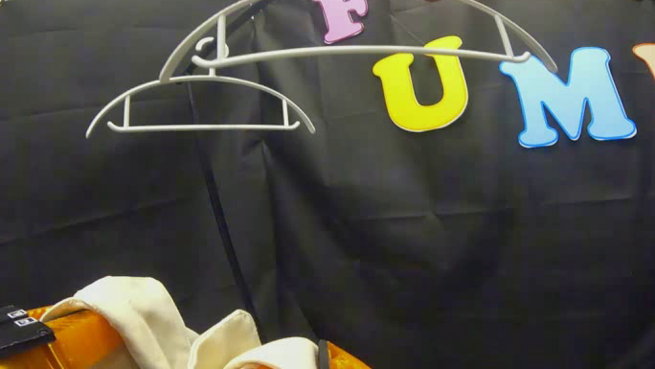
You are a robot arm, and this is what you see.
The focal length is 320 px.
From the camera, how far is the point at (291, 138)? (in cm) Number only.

102.3

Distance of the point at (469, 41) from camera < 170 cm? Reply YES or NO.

YES.

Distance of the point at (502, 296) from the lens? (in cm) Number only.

65.0

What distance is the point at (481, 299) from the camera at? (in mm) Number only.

678

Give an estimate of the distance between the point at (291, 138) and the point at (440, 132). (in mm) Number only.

490

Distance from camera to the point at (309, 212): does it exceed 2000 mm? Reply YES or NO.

NO.

